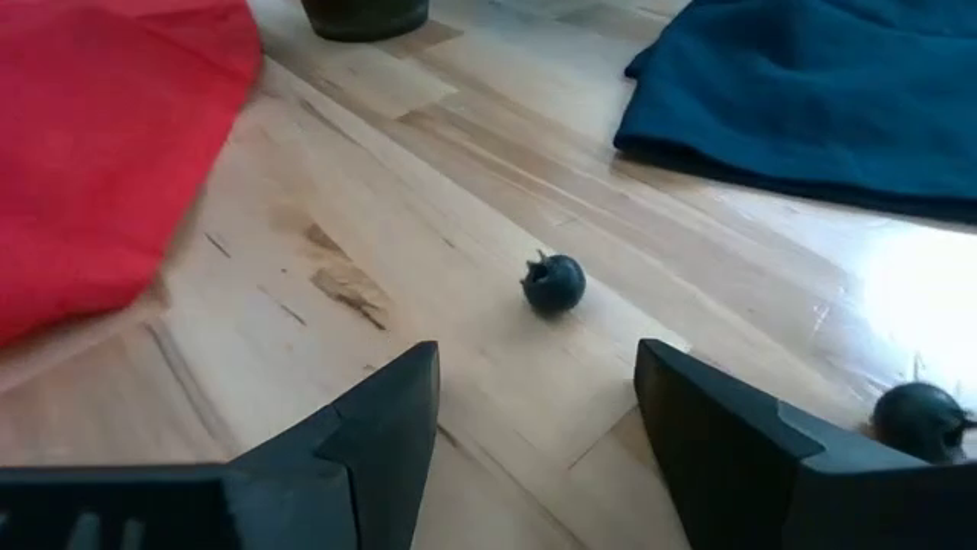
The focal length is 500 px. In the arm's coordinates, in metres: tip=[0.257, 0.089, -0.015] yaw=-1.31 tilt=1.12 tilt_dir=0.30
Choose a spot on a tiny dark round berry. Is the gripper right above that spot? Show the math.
Tiny dark round berry: pixel (553, 286)
Going straight down, the gripper lands at: (546, 374)
Error right in the image: about 0.003 m
Error up in the image: about 0.018 m
Image right, in the arm's axes = (cos(yaw), sin(yaw)) = (cos(-1.31), sin(-1.31)) = (0.258, -0.966)
Image up, in the arm's axes = (-sin(yaw), cos(yaw)) = (0.966, 0.258)
Move = error right * image right + error up * image up = 0.003 * (0.258, -0.966) + 0.018 * (0.966, 0.258) = (0.018, 0.002) m
Target = tip + move = (0.257, 0.089) + (0.018, 0.002) = (0.275, 0.091) m
Distance to move = sqrt(0.018^2 + 0.002^2) = 0.018 m
Lined up (within 0.02 m)? 0.018 < 0.02, so yes
